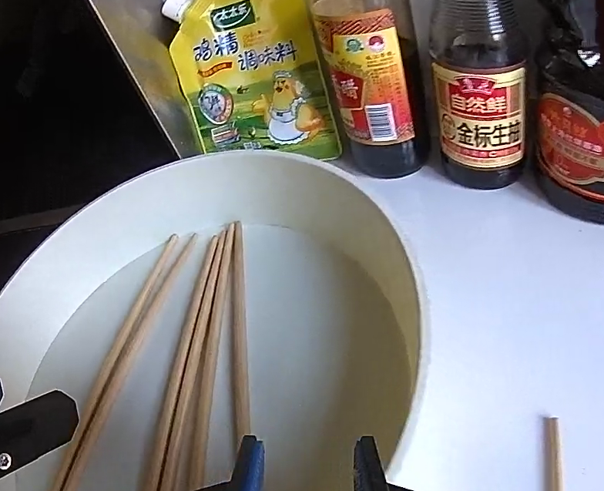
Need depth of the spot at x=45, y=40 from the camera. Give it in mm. 313 millimetres
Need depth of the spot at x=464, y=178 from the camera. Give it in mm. 328 millimetres
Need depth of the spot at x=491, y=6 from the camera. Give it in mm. 236 millimetres
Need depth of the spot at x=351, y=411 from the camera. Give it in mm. 217 millimetres
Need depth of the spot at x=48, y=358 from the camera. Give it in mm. 306 millimetres
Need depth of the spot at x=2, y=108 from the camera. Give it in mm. 380 millimetres
